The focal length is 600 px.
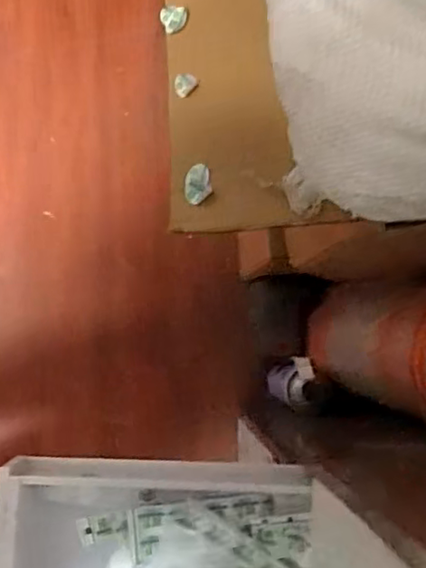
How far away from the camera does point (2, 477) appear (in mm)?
497

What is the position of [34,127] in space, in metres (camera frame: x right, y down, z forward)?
(-0.312, -0.273, 1.008)

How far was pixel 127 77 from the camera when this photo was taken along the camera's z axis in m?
0.994

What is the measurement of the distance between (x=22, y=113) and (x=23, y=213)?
17.6cm

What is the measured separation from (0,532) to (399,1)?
1.548 feet

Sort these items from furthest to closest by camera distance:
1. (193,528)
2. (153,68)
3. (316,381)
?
1. (153,68)
2. (316,381)
3. (193,528)

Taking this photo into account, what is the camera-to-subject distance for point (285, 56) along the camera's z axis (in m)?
0.366

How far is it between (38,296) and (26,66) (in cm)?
41.5

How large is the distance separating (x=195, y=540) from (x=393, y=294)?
327 mm

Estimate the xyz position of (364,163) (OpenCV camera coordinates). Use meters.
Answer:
(0.088, -0.072, 0.354)

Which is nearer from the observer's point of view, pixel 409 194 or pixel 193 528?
pixel 409 194

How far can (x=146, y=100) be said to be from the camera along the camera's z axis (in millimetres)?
997

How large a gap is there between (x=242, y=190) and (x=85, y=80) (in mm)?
669

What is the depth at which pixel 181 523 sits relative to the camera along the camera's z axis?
0.528 metres

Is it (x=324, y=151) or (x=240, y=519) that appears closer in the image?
(x=324, y=151)

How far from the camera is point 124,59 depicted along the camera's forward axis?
0.989 metres

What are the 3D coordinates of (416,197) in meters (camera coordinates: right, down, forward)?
(0.114, -0.050, 0.343)

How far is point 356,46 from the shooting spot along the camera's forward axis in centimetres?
34.0

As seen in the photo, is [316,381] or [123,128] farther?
[123,128]

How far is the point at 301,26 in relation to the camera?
14.01 inches

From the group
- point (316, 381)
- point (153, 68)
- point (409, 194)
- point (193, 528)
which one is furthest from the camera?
point (153, 68)

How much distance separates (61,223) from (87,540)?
0.596 m

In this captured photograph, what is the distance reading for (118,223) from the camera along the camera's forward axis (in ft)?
3.289
